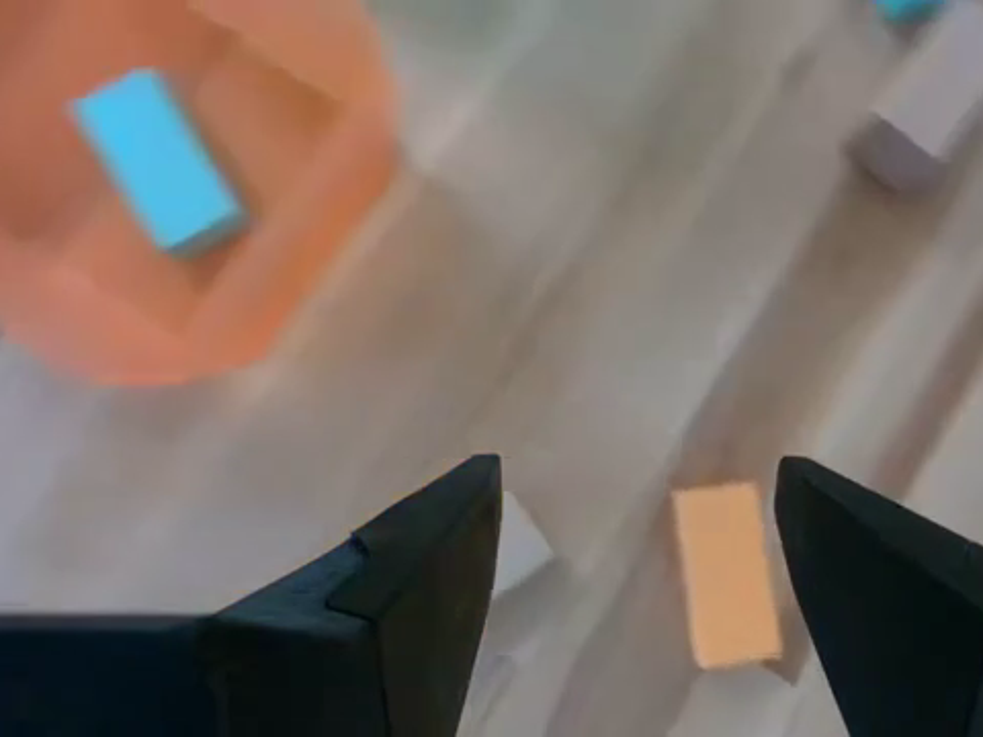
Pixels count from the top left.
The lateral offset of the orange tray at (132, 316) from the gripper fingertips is 174 mm left.
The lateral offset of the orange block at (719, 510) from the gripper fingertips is 35 mm right.
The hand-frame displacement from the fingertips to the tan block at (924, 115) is 110 mm right, 62 mm up and 159 mm forward.
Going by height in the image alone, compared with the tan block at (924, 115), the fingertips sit lower.
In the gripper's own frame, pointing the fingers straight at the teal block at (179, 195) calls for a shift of 151 mm left and 36 mm up.
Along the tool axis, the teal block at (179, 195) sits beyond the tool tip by 135 mm.
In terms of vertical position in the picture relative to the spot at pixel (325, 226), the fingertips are further down.
